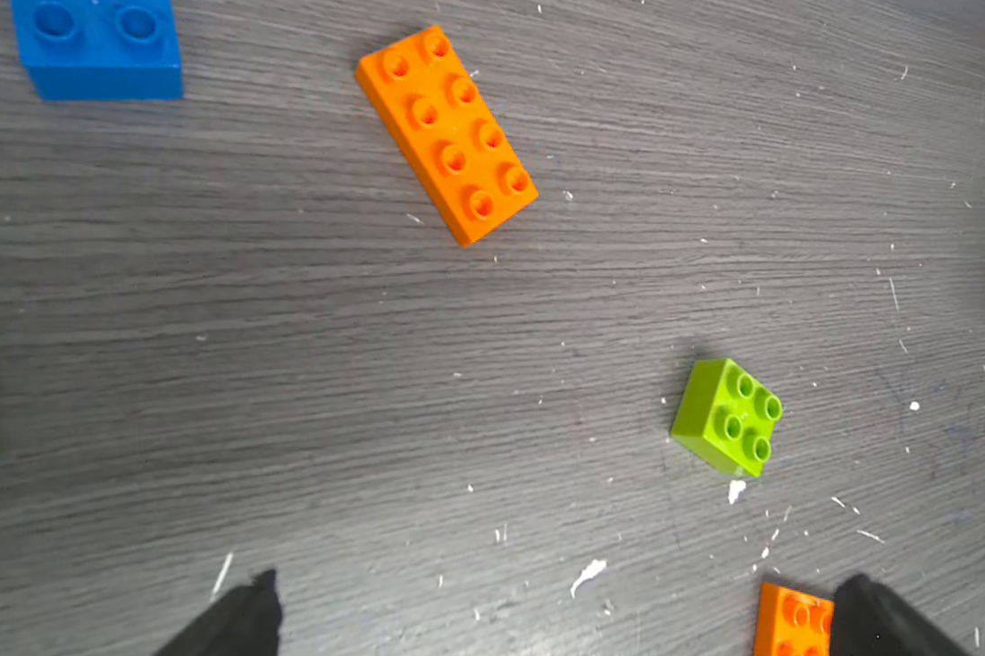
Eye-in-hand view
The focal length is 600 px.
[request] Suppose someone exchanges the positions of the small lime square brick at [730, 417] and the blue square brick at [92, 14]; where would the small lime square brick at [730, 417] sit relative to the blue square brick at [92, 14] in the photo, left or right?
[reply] left
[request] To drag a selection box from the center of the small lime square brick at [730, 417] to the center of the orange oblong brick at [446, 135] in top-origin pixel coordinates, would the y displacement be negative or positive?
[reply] negative
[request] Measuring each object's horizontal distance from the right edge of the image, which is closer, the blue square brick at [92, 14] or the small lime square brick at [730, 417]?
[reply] the small lime square brick
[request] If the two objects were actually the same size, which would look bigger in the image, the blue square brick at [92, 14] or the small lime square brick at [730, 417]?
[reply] the blue square brick
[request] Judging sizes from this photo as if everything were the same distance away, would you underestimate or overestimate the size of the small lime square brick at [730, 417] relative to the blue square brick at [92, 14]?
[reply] underestimate
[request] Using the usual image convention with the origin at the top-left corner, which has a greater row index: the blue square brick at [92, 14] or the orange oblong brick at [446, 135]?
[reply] the orange oblong brick
